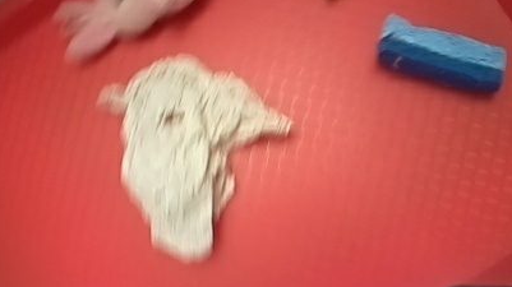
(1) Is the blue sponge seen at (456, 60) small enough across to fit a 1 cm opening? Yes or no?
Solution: No
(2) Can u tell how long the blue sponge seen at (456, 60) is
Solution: Roughly 7 cm
